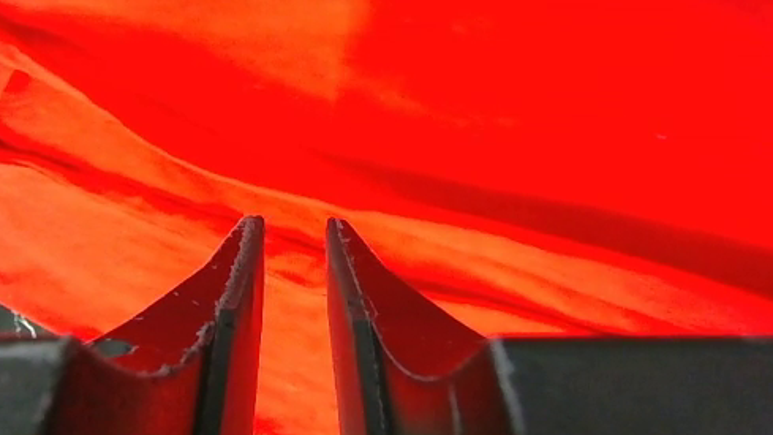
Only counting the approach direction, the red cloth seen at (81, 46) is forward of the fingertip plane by 9.9cm.
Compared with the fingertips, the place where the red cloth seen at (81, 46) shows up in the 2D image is higher.
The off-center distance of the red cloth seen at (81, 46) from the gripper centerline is 8.1cm to the left.
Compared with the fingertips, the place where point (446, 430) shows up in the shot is lower.
